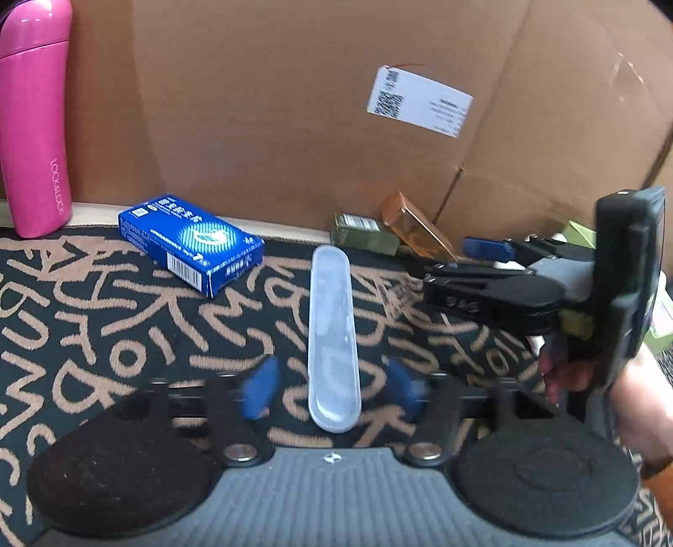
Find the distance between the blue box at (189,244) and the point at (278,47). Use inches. 5.6
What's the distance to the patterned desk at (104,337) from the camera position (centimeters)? 13.7
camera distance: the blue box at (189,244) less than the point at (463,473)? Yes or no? no
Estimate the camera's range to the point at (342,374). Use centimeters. 16.3
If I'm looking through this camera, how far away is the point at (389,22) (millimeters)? 150
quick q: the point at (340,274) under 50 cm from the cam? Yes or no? yes
